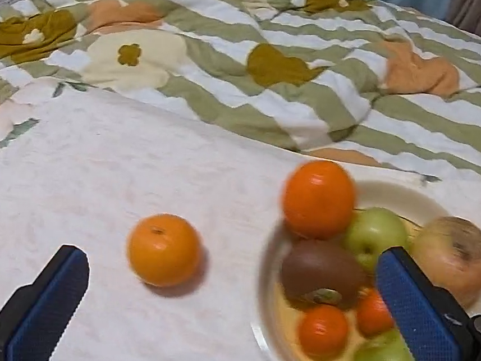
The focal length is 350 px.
Measured across, the loose orange comes to 5.9 cm.
The distance from the yellowish apple at (456,260) to the green-striped flowered quilt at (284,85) is 51.5 cm.
In the real scene, the brown kiwi at (320,274) and the table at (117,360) are separated by 16.6 cm, point to point.
The distance from the camera to the table comes out to 22.0 cm.
